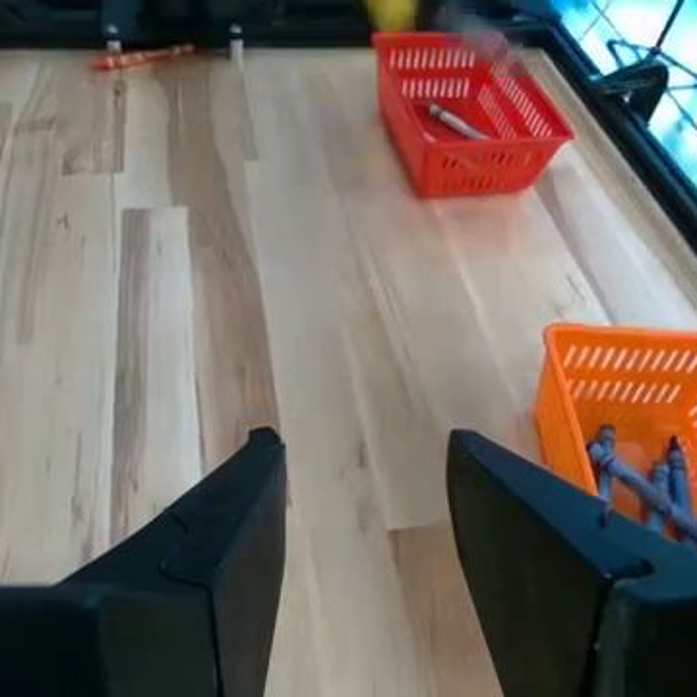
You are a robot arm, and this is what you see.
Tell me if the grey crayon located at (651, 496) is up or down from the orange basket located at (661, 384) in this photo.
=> Down.
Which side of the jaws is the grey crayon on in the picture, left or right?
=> Right.
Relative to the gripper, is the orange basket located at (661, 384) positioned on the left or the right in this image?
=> Right.
